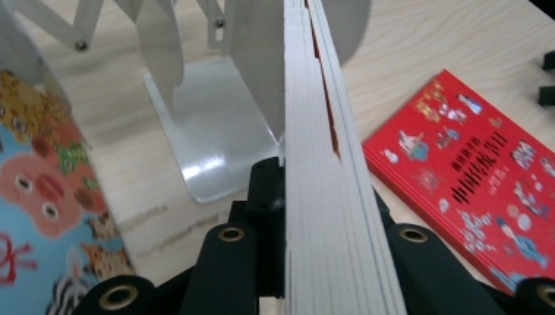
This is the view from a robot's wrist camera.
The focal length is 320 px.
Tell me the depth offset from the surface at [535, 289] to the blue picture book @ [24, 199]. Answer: 9 cm
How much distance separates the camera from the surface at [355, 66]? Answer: 35 cm
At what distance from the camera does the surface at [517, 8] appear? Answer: 50 cm
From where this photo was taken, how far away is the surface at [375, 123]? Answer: 31 cm
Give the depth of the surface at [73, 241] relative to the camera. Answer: 17 cm
